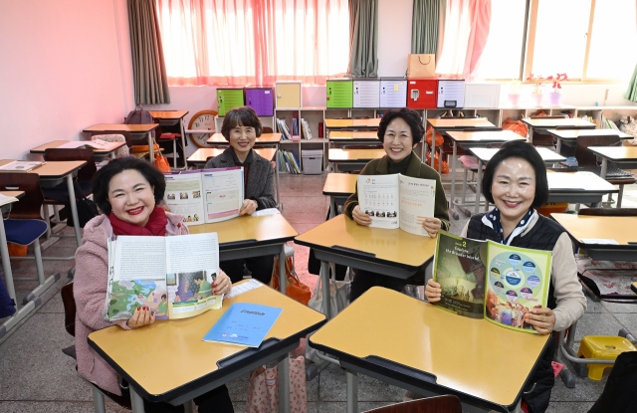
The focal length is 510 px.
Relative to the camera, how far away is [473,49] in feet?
25.0

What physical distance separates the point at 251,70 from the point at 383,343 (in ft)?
21.9

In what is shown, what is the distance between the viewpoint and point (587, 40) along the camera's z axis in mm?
7785

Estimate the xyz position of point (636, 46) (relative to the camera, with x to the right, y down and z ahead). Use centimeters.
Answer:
(489, -246, 777)

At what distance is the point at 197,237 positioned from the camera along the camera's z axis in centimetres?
179

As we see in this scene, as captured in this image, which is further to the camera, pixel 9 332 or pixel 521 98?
pixel 521 98

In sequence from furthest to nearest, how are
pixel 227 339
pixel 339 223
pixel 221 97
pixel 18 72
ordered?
1. pixel 221 97
2. pixel 18 72
3. pixel 339 223
4. pixel 227 339

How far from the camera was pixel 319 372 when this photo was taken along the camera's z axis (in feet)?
9.11

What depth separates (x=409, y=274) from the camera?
232 centimetres

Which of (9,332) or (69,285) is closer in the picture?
(69,285)

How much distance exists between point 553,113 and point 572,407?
20.0ft

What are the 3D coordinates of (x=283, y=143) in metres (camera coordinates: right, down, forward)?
(-0.54, -0.96, 7.76)

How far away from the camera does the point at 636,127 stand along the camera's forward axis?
24.1ft

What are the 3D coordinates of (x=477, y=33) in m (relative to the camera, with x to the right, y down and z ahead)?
(2.37, -2.58, 7.53)

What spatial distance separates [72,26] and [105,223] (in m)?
4.88

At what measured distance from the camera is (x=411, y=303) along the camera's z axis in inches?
76.5

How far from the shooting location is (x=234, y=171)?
9.12 feet

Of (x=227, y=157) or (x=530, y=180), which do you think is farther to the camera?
(x=227, y=157)

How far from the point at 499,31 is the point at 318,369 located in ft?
22.1

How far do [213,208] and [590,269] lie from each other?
123 inches

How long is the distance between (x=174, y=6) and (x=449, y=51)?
4.14 meters

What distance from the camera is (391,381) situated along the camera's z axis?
155 centimetres

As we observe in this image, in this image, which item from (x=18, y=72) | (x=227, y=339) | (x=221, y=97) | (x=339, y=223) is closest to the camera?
(x=227, y=339)
